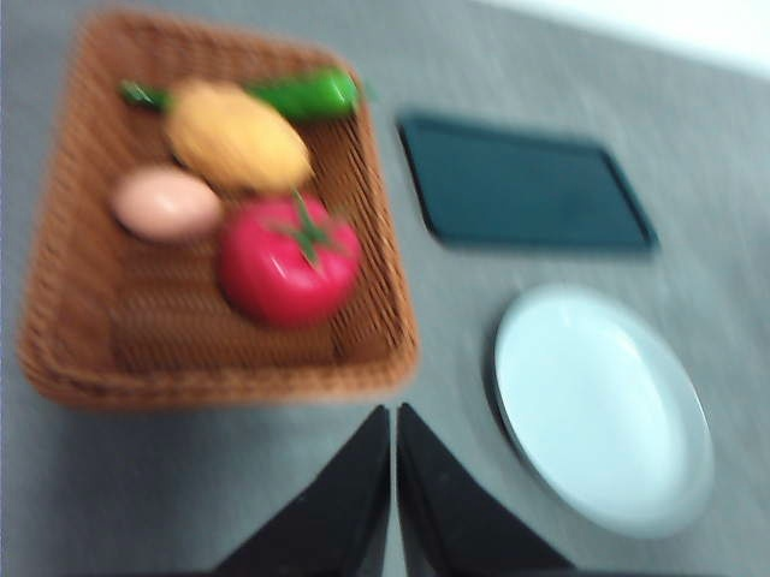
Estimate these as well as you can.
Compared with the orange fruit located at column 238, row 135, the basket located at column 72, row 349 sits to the left in the photo.
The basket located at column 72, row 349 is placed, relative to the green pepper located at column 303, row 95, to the left in this shot.
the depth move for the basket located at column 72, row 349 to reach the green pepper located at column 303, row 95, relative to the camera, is farther
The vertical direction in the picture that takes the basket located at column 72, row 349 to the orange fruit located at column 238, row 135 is up.
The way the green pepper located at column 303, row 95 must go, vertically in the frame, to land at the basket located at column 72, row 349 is down.
